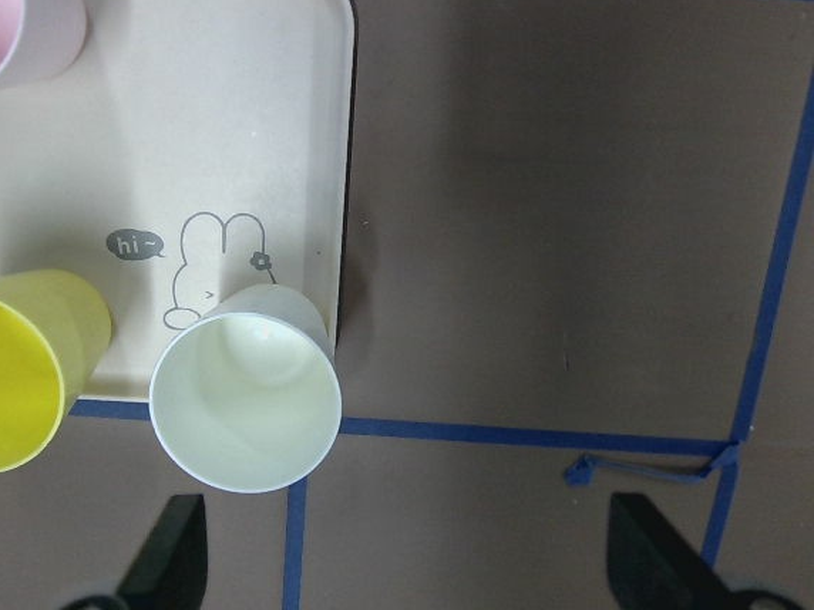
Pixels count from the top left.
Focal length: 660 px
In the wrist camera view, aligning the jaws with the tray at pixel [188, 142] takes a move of 97 mm to the left and 101 mm up.
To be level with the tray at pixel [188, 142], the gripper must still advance 170 mm.
